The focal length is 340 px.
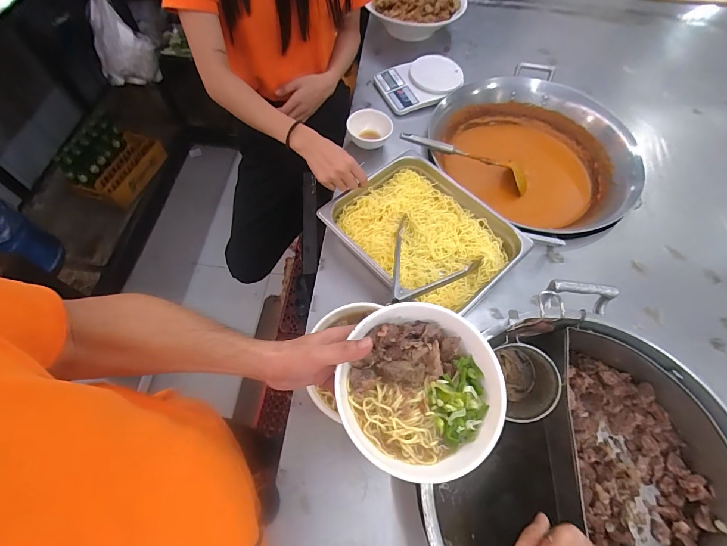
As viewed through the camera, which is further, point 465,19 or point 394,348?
point 465,19

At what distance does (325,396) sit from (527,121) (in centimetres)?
92.6

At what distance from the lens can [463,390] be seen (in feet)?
1.224

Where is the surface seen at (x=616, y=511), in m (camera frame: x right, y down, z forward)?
(0.403, 0.380, 0.549)

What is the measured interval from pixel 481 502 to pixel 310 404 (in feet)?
1.535

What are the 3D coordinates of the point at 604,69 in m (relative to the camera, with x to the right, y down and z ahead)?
(0.842, -0.711, 1.204)

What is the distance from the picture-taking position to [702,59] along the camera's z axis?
1108 mm

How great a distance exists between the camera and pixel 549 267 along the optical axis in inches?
27.29

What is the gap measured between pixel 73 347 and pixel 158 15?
5.548 feet

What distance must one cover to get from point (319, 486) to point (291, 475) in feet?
0.146

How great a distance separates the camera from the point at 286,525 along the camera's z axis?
47.7 cm

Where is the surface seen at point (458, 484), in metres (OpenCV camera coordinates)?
(0.209, 0.464, 0.757)

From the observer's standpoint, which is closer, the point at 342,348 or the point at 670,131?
the point at 342,348

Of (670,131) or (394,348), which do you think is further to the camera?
(670,131)

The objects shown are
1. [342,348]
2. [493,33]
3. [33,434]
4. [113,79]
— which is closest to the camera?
[33,434]

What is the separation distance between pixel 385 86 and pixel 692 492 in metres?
1.030

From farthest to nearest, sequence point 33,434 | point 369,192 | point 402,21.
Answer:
1. point 402,21
2. point 369,192
3. point 33,434

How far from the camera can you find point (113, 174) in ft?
5.351

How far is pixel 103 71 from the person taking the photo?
156.7cm

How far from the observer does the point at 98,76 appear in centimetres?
158.1

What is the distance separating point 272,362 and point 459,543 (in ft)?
2.089

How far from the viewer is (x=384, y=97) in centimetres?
92.7

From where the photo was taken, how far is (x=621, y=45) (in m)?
1.174
